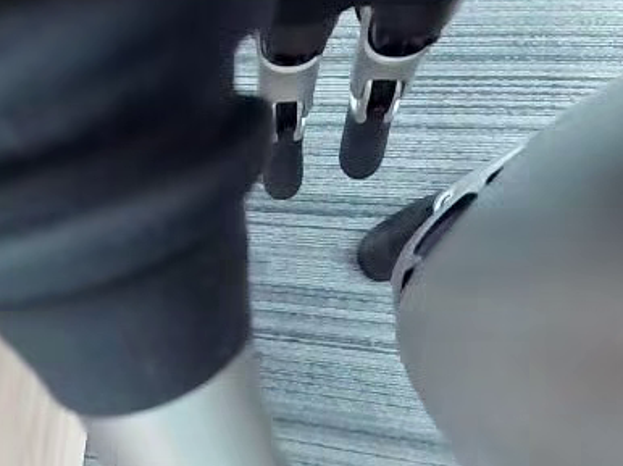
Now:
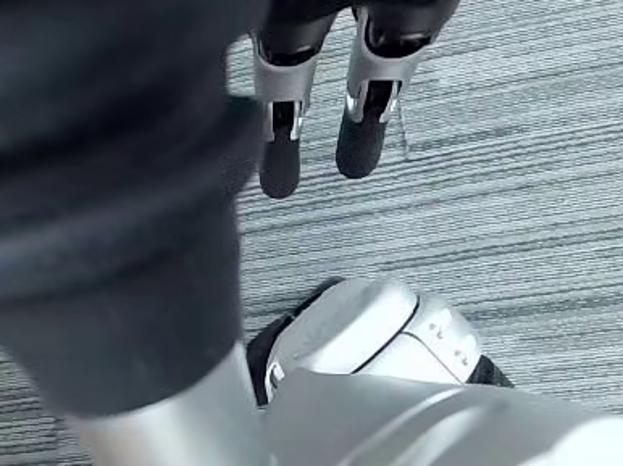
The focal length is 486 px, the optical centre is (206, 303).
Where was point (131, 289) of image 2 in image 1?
on the gripper
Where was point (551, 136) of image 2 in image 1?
out of view
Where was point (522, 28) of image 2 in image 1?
out of view
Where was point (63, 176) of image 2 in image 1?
on the gripper
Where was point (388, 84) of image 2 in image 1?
on the gripper
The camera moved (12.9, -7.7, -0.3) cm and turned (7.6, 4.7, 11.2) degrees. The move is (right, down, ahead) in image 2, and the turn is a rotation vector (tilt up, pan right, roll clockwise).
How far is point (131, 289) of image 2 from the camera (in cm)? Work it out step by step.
Match in image 1: it moves with the camera, so can't triangulate
Depth ≈ 5.2 cm
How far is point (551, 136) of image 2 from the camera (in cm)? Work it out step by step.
Match in image 1: out of view, so can't triangulate
Depth ≈ 53.7 cm
